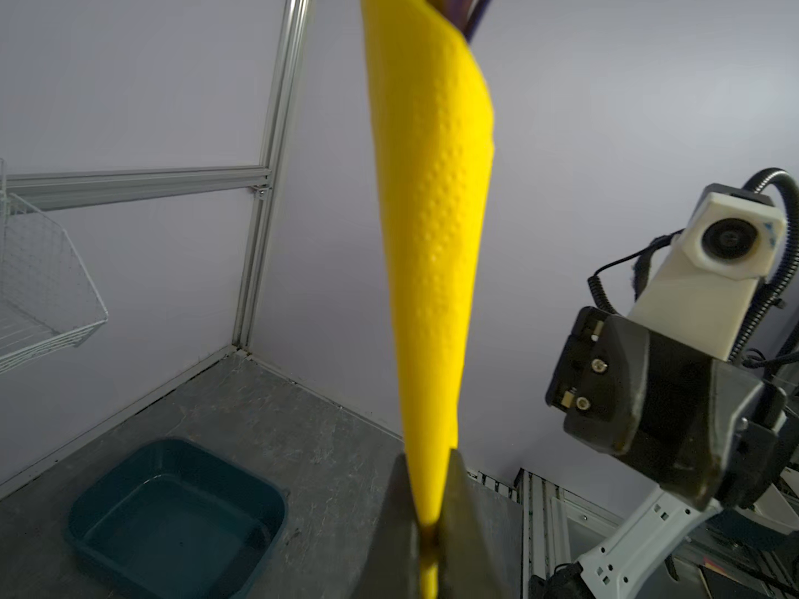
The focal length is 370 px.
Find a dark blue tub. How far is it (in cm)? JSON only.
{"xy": [175, 526], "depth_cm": 52.0}
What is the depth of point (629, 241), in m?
0.668
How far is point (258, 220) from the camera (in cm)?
83.5
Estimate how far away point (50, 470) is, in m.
0.537
